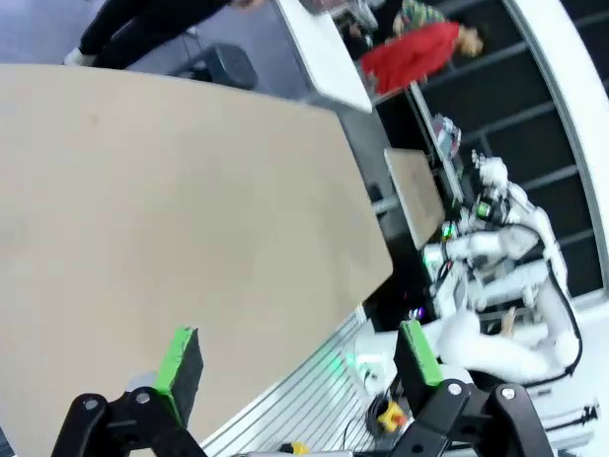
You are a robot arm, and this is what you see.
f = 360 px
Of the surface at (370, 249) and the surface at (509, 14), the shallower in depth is the surface at (370, 249).
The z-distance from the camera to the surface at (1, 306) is 0.3 metres.
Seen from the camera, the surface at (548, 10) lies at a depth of 3.2 metres.
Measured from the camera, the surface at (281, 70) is 2.9 metres away.
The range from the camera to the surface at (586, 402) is 2.4 metres.
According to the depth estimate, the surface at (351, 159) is 1.2 metres from the camera.
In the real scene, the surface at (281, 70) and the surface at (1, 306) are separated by 3.0 metres, point to point.
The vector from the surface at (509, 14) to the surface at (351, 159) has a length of 4.4 metres.
